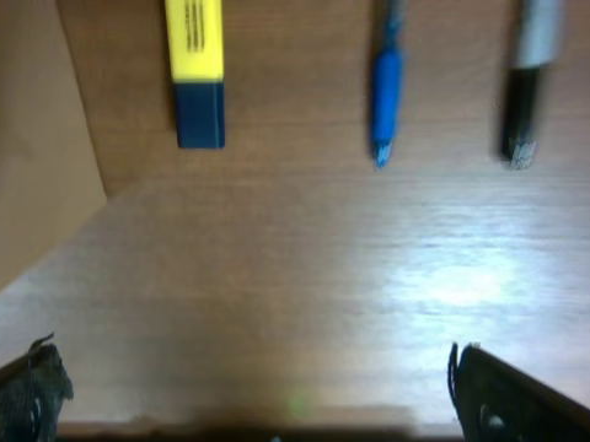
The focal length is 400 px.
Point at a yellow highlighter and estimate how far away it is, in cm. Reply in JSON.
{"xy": [194, 19], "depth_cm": 17.7}
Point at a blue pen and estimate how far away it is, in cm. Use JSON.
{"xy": [389, 68], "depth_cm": 18.7}
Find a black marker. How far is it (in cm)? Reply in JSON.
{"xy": [530, 37], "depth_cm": 17.8}
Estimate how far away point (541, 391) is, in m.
0.070
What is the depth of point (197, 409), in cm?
30.1
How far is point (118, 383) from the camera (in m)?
0.295
